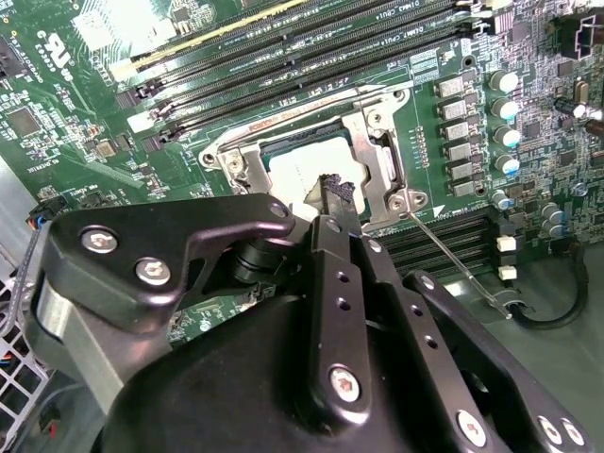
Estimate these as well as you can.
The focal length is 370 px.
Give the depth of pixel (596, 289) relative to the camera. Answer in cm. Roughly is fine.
19
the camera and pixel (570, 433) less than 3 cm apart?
no
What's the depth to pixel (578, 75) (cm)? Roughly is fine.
16
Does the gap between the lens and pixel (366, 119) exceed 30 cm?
no
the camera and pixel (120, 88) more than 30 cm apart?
no
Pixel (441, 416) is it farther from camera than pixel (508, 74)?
no
